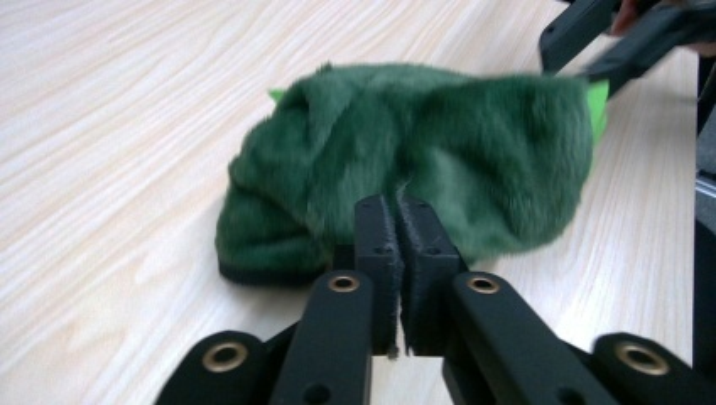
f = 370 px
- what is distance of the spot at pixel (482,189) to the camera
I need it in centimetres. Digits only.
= 12.9
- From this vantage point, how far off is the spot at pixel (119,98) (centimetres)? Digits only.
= 24.9
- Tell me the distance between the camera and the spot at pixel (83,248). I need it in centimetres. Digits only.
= 18.5
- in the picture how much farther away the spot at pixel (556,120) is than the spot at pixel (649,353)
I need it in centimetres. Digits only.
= 6.4
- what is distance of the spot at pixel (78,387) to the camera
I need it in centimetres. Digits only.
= 15.1
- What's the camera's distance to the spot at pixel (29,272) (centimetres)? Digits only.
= 17.7
